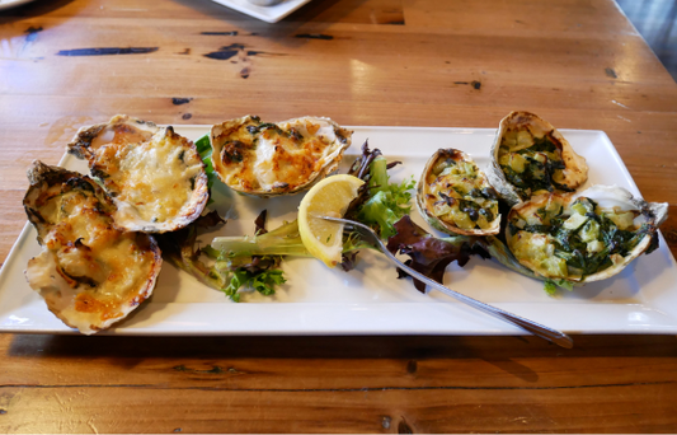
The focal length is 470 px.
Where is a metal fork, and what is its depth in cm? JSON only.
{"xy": [457, 295], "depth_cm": 24.1}
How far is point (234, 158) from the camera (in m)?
0.28
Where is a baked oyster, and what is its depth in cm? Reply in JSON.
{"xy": [85, 252], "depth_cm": 23.8}
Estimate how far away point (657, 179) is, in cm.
33.9
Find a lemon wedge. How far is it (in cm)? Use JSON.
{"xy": [327, 206], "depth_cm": 25.7}
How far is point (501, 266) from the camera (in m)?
0.27
